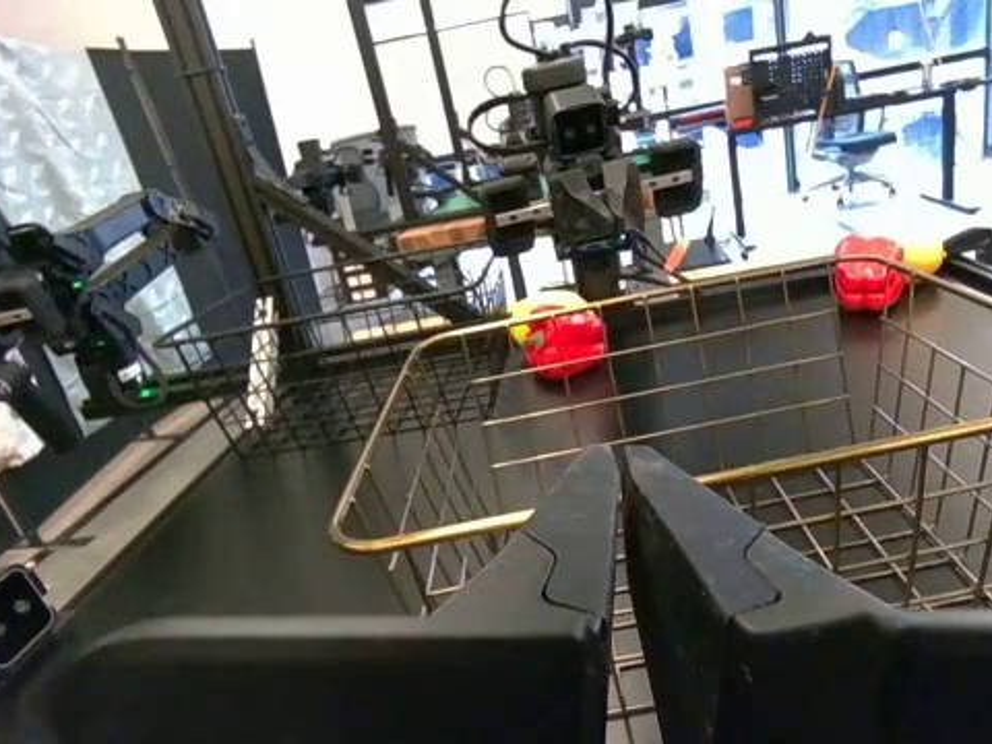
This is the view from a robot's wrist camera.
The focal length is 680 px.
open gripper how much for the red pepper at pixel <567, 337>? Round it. 8 cm
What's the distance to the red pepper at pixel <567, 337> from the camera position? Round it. 64 cm
